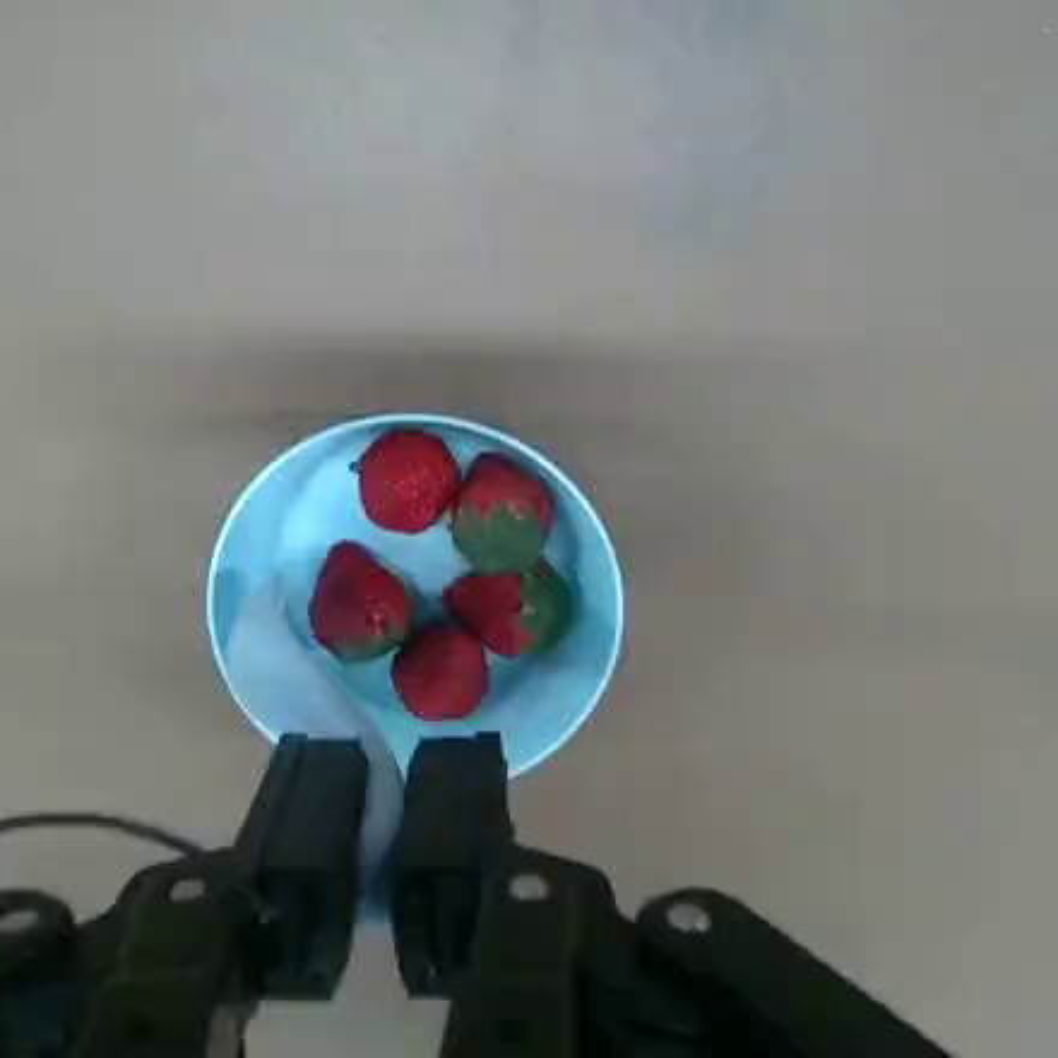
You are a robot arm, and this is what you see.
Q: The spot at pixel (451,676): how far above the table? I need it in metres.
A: Its height is 0.033 m.
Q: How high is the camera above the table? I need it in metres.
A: The camera is at 0.294 m.
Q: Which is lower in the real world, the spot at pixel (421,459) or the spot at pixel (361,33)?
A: It's the spot at pixel (361,33).
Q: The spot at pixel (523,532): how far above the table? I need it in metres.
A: It's 0.038 m up.
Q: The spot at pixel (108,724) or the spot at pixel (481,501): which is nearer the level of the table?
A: It's the spot at pixel (108,724).
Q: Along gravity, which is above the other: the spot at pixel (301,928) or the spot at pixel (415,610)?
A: The spot at pixel (301,928) is higher.
